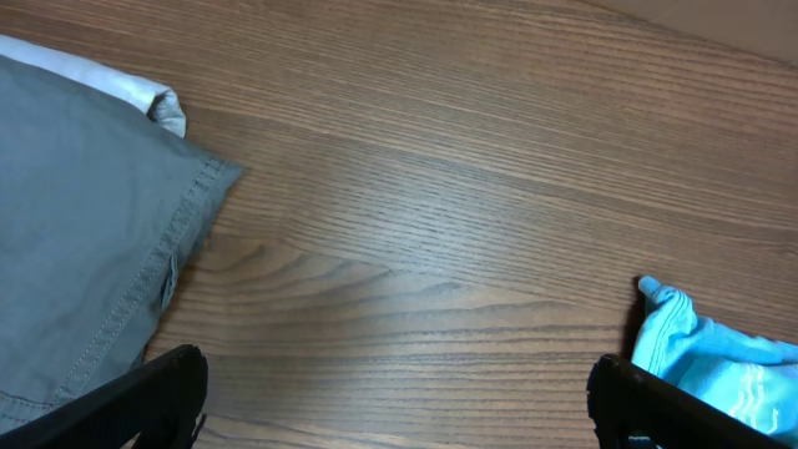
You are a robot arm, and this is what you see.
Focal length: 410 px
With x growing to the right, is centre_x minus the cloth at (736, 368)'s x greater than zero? no
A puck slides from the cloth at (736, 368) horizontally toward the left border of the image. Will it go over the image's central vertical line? yes
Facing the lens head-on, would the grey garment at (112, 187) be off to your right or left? right
